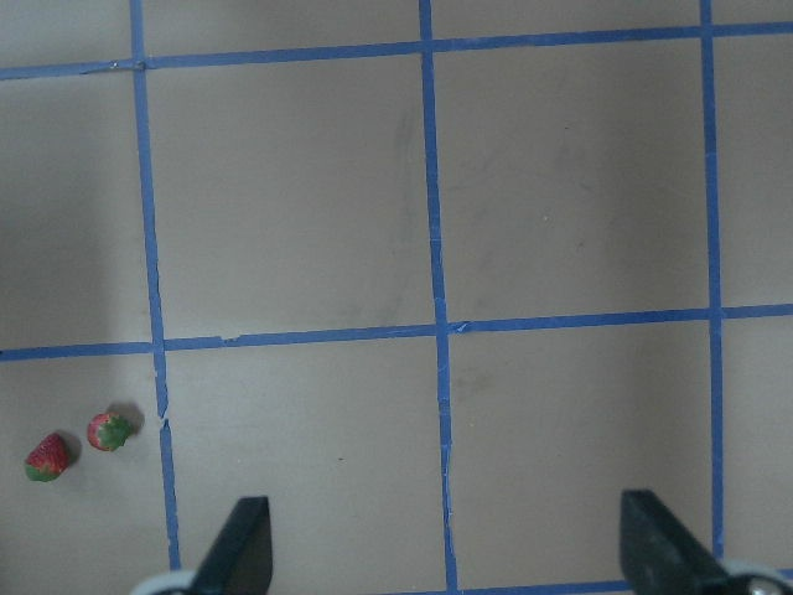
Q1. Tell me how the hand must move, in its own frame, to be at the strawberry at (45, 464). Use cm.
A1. Left 30.5 cm; down 10.9 cm; forward 29.7 cm

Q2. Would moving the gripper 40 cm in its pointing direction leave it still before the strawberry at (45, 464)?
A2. No

